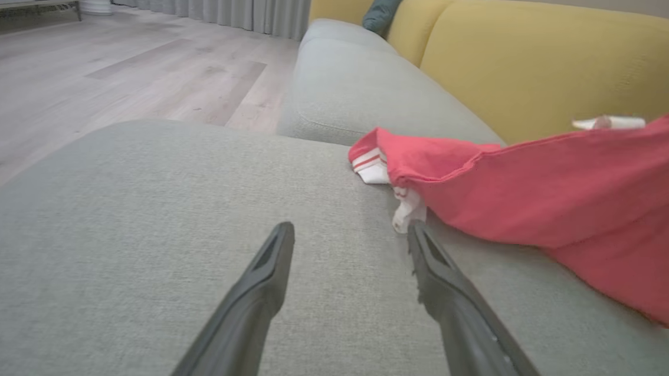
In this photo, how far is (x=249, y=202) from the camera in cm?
26.6

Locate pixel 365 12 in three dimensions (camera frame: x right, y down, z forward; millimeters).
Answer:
(258, -1448, 2426)

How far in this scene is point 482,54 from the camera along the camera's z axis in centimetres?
96.6

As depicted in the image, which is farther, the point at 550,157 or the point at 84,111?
the point at 84,111

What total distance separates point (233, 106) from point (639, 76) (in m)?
1.418

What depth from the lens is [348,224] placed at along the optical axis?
0.261 m

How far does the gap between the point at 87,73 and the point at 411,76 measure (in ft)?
5.023

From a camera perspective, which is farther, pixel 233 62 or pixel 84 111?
pixel 233 62

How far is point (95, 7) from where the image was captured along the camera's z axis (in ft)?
8.206

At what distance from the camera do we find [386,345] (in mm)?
174

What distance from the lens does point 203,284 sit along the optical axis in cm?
19.0

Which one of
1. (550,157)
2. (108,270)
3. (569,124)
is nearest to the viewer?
(108,270)

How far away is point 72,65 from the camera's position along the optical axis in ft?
4.876

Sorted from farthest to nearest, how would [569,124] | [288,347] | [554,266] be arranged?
1. [569,124]
2. [554,266]
3. [288,347]

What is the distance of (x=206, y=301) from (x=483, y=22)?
121.1 centimetres

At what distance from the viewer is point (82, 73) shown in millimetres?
1418

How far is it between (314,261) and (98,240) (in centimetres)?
15.6

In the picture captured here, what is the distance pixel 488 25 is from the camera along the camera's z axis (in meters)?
0.962

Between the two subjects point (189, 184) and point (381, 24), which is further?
point (381, 24)

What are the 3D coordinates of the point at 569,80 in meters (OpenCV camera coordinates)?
(0.519, -0.240, 0.609)

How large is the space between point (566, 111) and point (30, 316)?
85.2 centimetres

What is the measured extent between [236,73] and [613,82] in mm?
1869

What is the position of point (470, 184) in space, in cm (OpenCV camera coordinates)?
(11.3, -0.3, 23.4)
